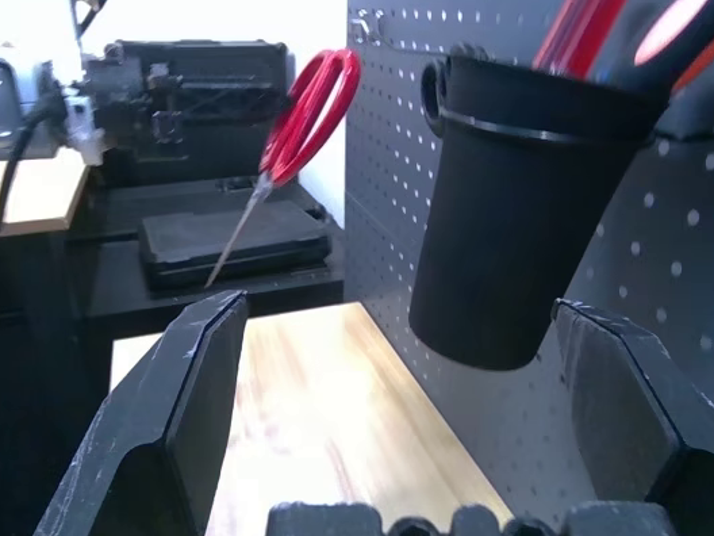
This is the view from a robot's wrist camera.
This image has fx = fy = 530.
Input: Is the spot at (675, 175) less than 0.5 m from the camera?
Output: Yes.
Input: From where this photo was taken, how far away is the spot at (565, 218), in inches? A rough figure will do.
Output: About 8 in.
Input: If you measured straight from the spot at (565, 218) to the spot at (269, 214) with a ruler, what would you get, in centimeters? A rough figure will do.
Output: About 93 cm.
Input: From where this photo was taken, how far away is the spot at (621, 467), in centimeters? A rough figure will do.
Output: About 9 cm.
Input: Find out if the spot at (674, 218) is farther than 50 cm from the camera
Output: No.
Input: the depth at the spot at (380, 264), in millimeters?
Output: About 590 mm.
